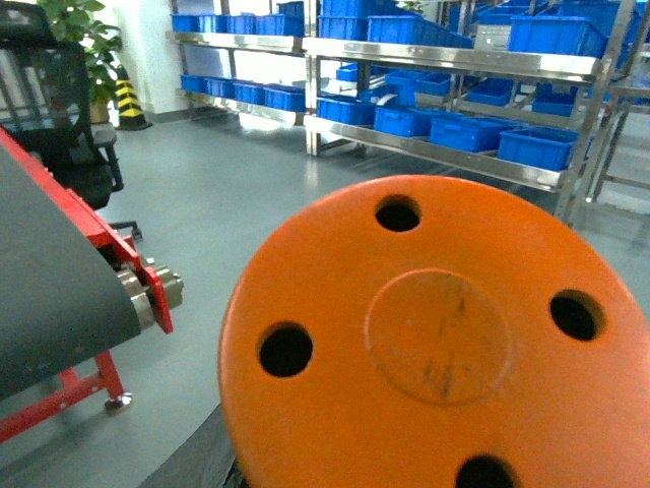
- What is the distance between the camera and the black chair located at x=51, y=92 (millimetres)? Number only.
= 1781
- What is the distance between the camera and the spot at pixel x=476, y=305 (millimetres)? Number only.
= 71
- What is the distance between the camera and the orange cap located at x=437, y=346 (millimetres)? Number only.
= 67
- What is the distance between the camera and the spot at pixel x=410, y=371 (millimetres)? Number only.
= 67
- What is the distance between the camera and the spot at pixel x=385, y=447 (millimetres)? Number only.
= 61
- What is the distance between the camera and the spot at pixel x=418, y=421 (millimetres)? Number only.
= 63
- How much distance lies between the black chair located at x=51, y=92 and the orange cap located at x=437, y=346, point to point (millimetres)? Number only.
= 2245
